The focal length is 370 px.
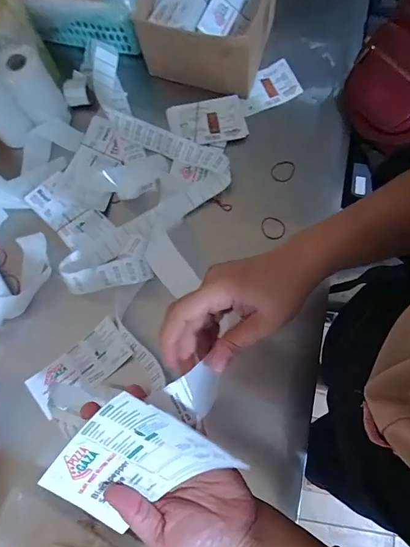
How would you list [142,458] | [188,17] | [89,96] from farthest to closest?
[89,96] → [188,17] → [142,458]

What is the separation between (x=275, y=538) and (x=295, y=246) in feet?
0.74

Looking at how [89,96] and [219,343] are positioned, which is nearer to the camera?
[219,343]

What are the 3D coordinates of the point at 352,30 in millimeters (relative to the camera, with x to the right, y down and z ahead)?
(318, -514, 792)

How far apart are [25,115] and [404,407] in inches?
24.26

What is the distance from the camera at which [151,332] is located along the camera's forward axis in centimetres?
57.9

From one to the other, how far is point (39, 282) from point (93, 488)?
34.3 cm

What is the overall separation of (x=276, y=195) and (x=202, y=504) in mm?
474

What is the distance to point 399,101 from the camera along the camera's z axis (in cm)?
52.8

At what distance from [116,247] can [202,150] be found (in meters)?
0.20

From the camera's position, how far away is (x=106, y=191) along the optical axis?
1.901 ft

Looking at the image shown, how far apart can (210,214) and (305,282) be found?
0.36 m

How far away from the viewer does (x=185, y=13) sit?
55.8 cm

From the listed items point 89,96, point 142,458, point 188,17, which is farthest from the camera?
point 89,96

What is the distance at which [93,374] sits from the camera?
1.732 ft

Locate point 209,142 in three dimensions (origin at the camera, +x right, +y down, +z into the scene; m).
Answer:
(0.010, -0.206, 0.601)

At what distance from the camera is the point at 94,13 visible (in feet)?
1.94

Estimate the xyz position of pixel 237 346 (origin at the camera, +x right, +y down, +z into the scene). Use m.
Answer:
(0.025, 0.055, 0.275)

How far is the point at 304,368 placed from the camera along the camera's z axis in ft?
2.33

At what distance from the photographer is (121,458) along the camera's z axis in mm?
265

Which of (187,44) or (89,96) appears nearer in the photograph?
(187,44)

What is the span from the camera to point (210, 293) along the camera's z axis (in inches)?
10.11
